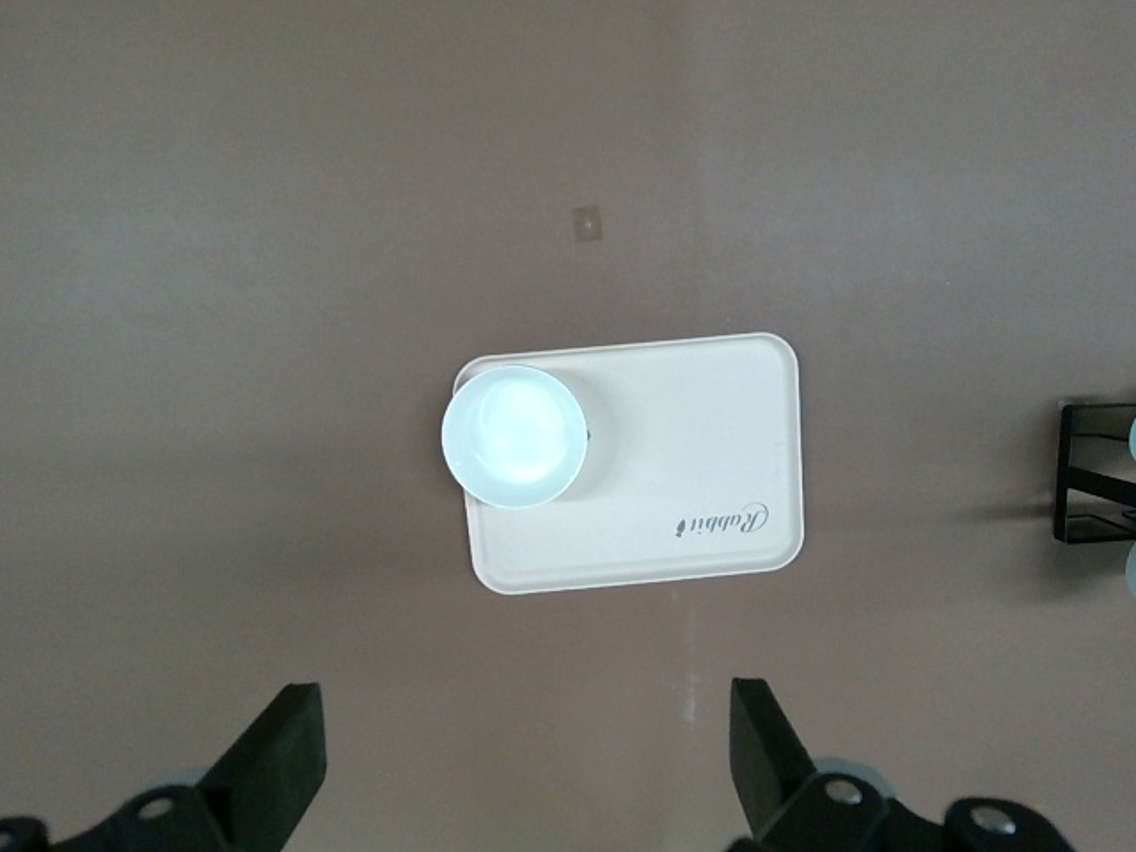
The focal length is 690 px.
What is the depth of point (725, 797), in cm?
68.0
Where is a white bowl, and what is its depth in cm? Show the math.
Location: (515, 426)
Edges: (442, 436), (586, 436)
Size in the image = 586 - 442 = 144 px
True size ≈ 11.9 cm
Depth = focal length · true size / size in the image = 690 · 11.9 / 144 = 57.0 cm
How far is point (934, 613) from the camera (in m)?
0.655
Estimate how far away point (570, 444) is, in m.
0.586
